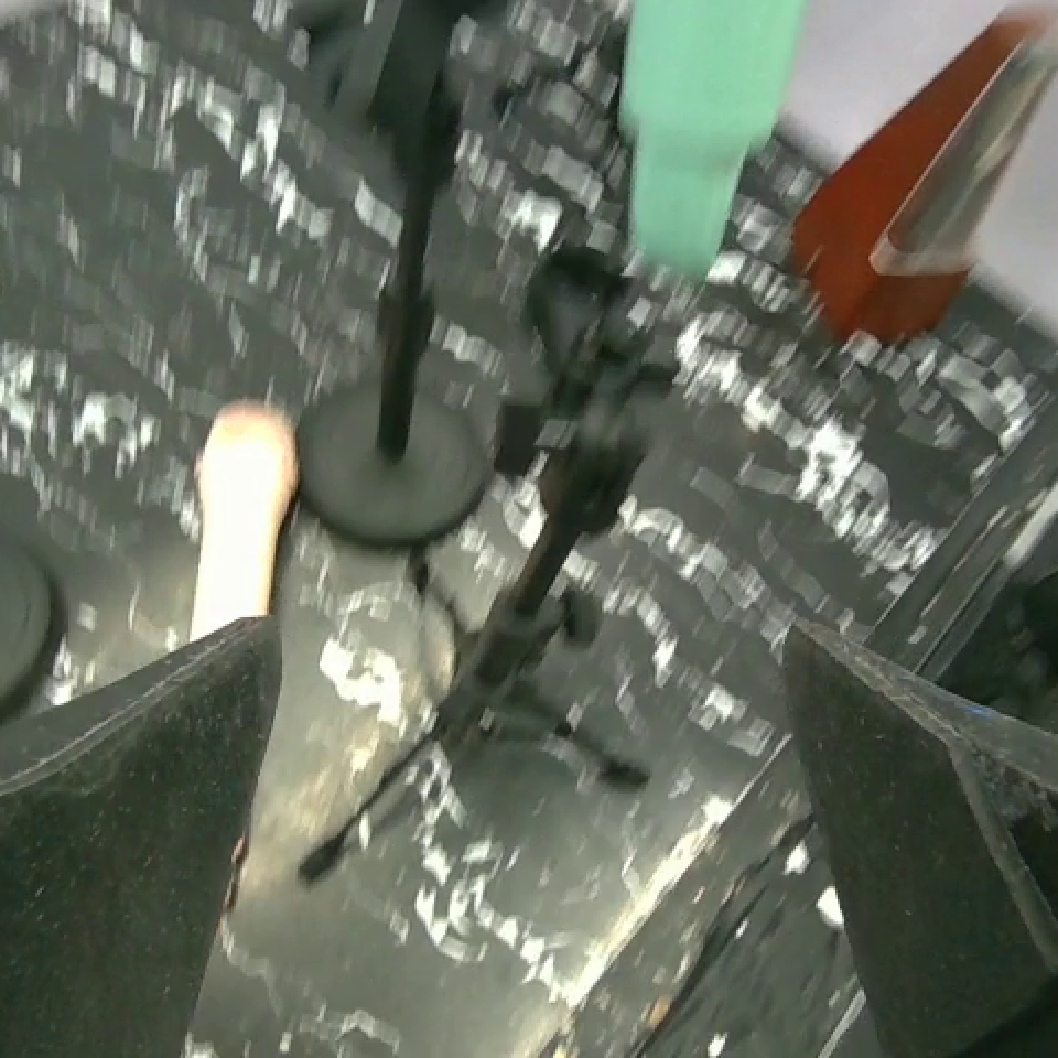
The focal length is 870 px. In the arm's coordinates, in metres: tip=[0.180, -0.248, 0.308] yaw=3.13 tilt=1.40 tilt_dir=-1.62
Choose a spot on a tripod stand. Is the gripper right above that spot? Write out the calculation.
Tripod stand: at (589, 424)
Spot straight below the gripper: (396, 885)
Gap right in the image ≈ 0.017 m
Gap up in the image ≈ 0.064 m
Image right, in the arm's axes = (cos(yaw), sin(yaw)) = (cos(3.13), sin(3.13)) = (-1.000, 0.012)
Image up, in the arm's axes = (-sin(yaw), cos(yaw)) = (-0.012, -1.000)
Move = gap right × image right + gap up × image up = 0.017 × (-1.000, 0.012) + 0.064 × (-0.012, -1.000) = (-0.018, -0.064) m
New position = tip + move = (0.180, -0.248) + (-0.018, -0.064) = (0.162, -0.312) m
Distance to move = √((-0.018)² + (-0.064)²) = 0.066 m
Lined up (within 0.02 m)? 0.066 ≥ 0.02, so no
